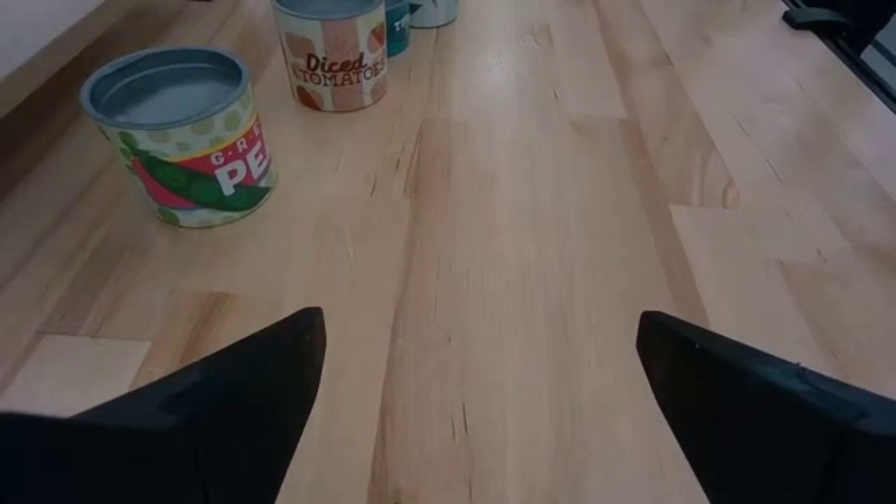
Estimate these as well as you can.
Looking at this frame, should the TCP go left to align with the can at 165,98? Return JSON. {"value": true}
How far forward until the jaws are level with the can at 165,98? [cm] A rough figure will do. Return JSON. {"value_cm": 11}
